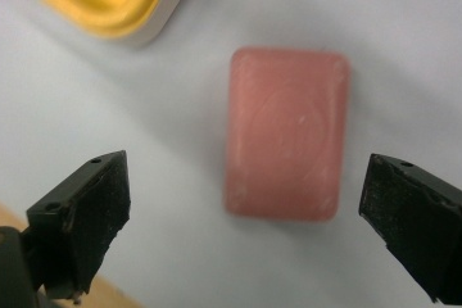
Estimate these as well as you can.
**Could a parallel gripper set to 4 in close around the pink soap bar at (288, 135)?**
yes

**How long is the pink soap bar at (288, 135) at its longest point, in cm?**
8 cm

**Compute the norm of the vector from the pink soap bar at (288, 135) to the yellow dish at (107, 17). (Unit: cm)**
9 cm

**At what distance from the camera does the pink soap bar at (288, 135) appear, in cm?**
12 cm

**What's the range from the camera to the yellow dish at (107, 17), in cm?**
12 cm

